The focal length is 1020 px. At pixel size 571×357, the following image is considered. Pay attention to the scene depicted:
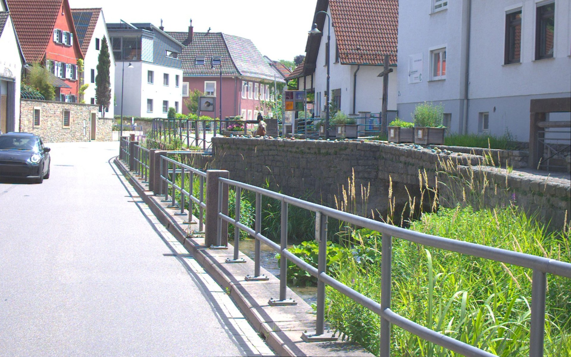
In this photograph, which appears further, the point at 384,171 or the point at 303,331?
the point at 384,171

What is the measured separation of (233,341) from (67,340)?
130 centimetres

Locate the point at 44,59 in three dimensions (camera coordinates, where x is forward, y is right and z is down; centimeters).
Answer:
(7554, -1770, -848)

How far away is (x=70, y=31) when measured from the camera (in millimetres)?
79626

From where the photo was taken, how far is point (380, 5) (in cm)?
5451

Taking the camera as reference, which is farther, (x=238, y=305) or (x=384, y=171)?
(x=384, y=171)

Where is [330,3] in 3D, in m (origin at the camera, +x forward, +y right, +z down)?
(57.50, 2.64, -9.63)

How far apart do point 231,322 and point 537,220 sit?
20.7ft

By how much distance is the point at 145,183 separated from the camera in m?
30.4

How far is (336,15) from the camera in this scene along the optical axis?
57.9 meters

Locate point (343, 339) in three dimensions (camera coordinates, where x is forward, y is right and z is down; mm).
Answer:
(7696, 452, 1236)

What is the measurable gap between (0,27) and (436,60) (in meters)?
31.1

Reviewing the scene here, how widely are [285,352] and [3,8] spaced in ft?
211

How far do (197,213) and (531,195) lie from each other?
21.4 feet

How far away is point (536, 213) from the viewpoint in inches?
560

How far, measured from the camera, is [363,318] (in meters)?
7.55

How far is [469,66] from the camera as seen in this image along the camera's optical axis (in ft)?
124

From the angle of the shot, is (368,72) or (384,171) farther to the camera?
(368,72)

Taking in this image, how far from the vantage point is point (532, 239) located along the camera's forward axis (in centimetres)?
1156

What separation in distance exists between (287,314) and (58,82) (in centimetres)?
6514

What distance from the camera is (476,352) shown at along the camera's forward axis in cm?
567

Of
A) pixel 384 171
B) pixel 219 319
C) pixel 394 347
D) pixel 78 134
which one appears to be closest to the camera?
pixel 394 347

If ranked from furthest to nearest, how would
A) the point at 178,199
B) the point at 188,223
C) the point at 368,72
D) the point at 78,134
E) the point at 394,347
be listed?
the point at 78,134
the point at 368,72
the point at 178,199
the point at 188,223
the point at 394,347
